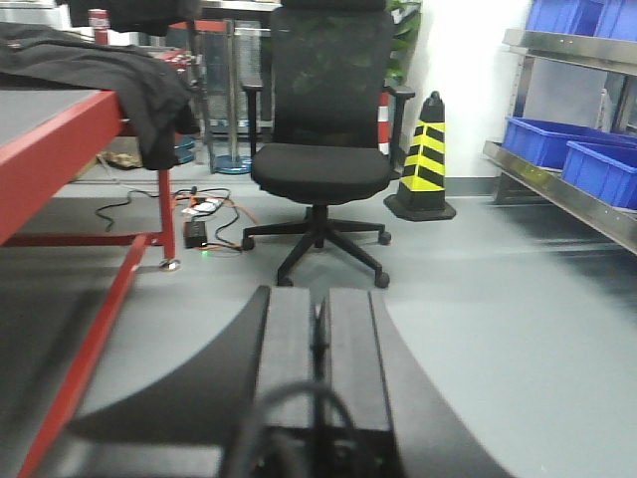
Distance of the office chair at column 323, row 149 from the lens in feet?
6.1 feet.
the depth at the floor at column 498, row 330 in feet?
5.3 feet.
checking depth order, the surface at column 216, row 285 or the surface at column 604, row 132 nearer the camera?
The surface at column 216, row 285.
If you stretched a string from the office chair at column 323, row 149 straight to the surface at column 575, row 282, how long would it be in feet?
3.7 feet.
So is the surface at column 556, row 118 further from the camera than 17 feet, would you say? Reply YES or NO.
NO.
What's the distance to the surface at column 165, row 220 from the camera position in feet?
6.0 feet.
Checking: how far is the surface at column 575, row 282 from my camera right now in feet?
6.4 feet.
depth from camera for the surface at column 364, row 233
[feet]
7.5 feet.
